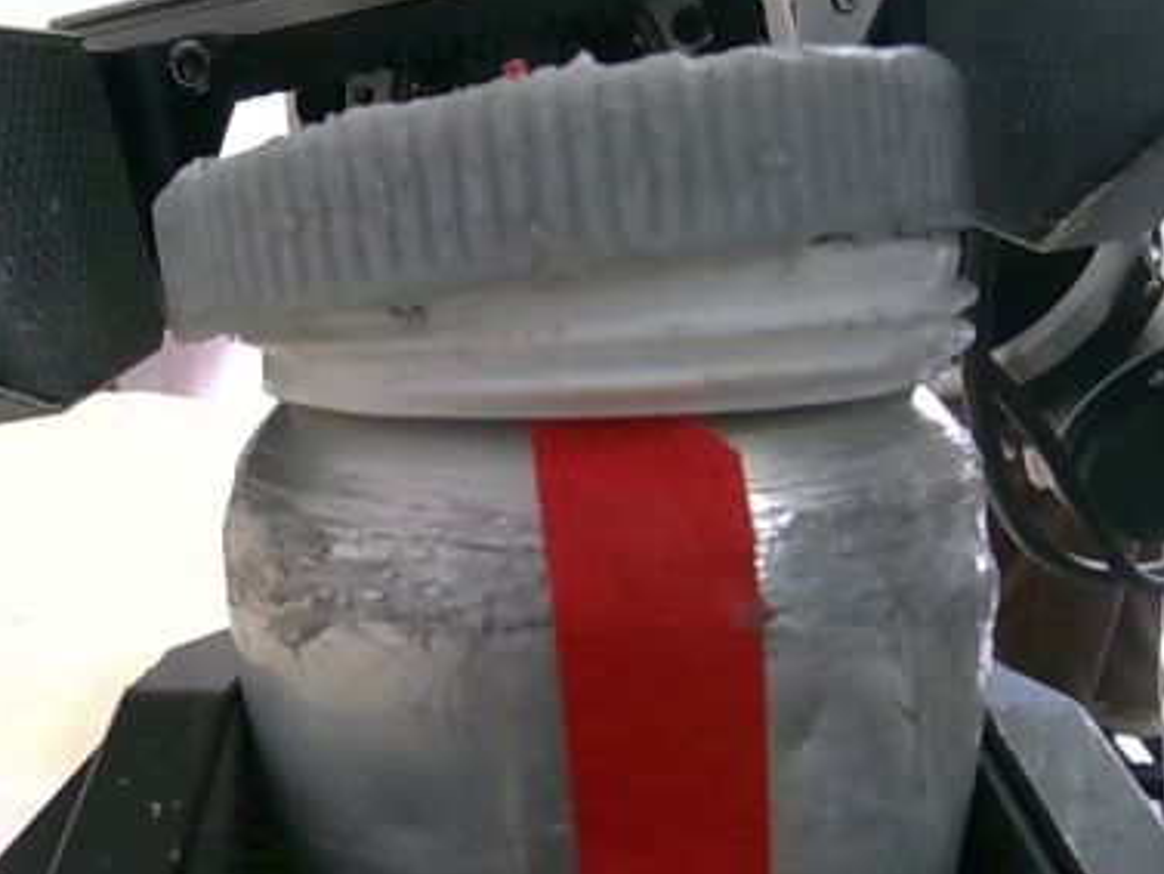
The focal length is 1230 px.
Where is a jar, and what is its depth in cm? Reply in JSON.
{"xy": [606, 853], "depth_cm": 6.2}
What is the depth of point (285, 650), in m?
0.068
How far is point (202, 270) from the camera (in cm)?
6.6
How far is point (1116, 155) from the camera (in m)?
0.064
